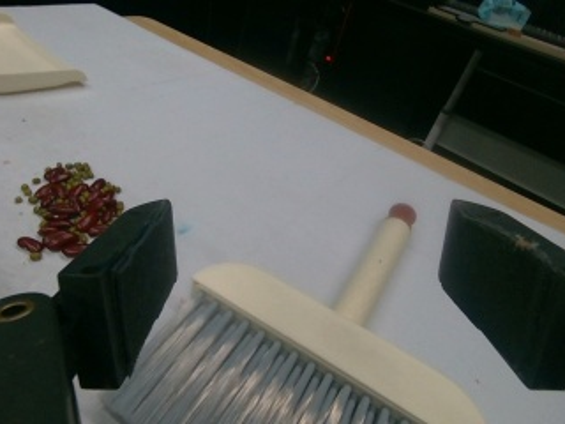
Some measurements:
Question: If I'm looking through this camera, how far away is the point at <384, 382>, in mm? Tell me briefly.
Answer: 192mm or so.

Question: If I'm looking through this camera, how far away is the point at <546, 306>, in mm? Tell me briefly.
Answer: 68mm or so.

Question: If I'm looking through this camera, how far away is the point at <458, 99>, in mm? Tell me briefly.
Answer: 1544mm or so.

Question: If I'm looking through this camera, how far away is the point at <338, 41>, in mm? Tell me briefly.
Answer: 1898mm or so.

Question: If I'm looking through this camera, how far away is the point at <184, 129>, in mm? Tell me briefly.
Answer: 365mm or so.

Question: If I'm looking through this camera, how far away is the point at <290, 292>, in mm? Tell me briefly.
Answer: 232mm or so.

